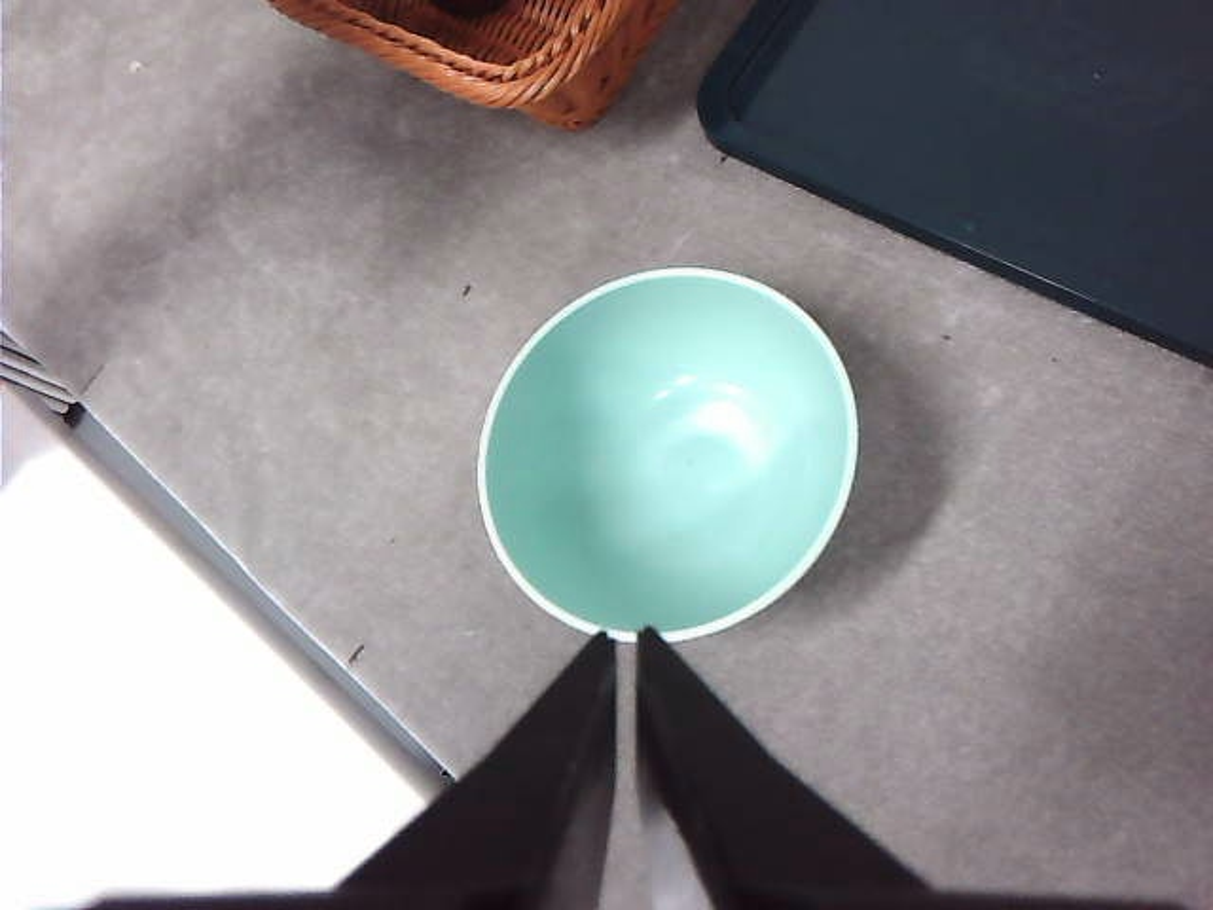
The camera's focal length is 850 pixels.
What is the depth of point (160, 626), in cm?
37.3
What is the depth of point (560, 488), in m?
0.30
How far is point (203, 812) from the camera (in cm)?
33.7
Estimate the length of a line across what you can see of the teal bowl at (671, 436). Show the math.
Real size: about 11.8 cm
Edge pixels: (480, 454), (855, 454)
Size in pixels = 855 - 480 = 375 px
